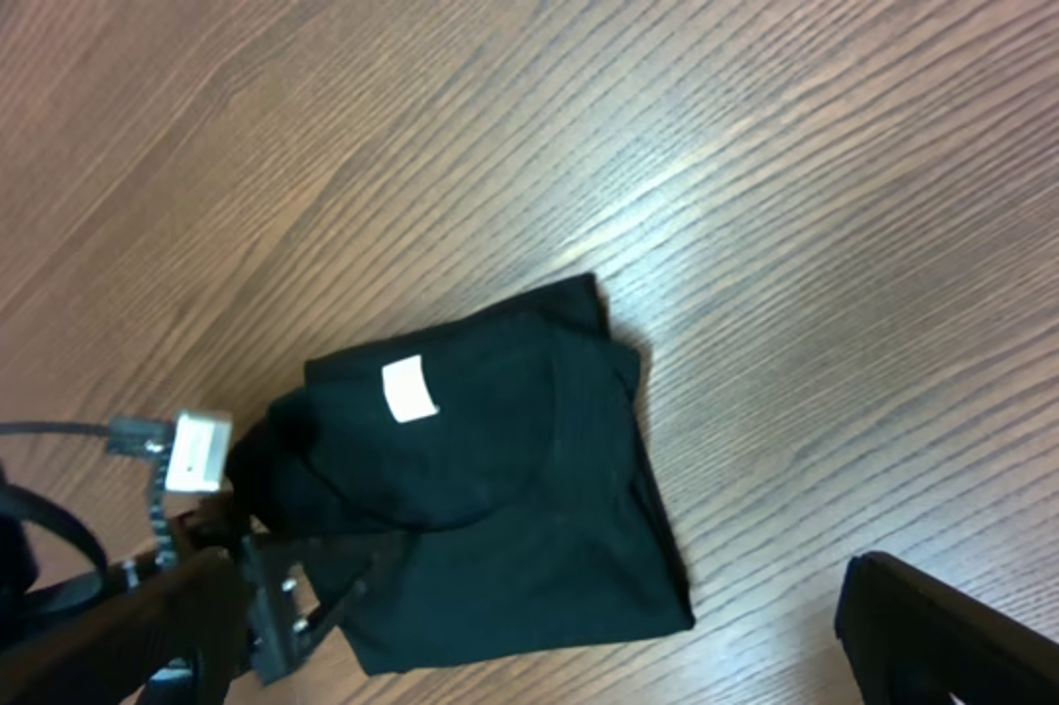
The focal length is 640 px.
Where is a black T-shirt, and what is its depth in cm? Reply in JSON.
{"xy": [541, 568], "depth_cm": 36.9}
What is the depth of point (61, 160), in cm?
45.4
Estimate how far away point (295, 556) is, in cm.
30.5
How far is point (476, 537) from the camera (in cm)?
37.4
